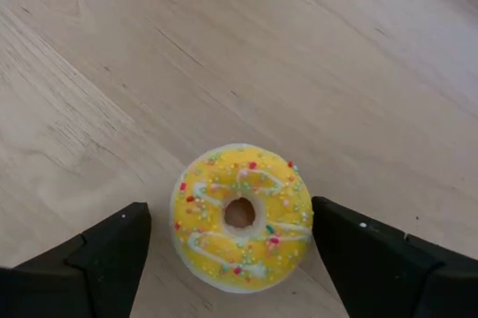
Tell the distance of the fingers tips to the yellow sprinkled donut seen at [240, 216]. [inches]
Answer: 0.6 inches
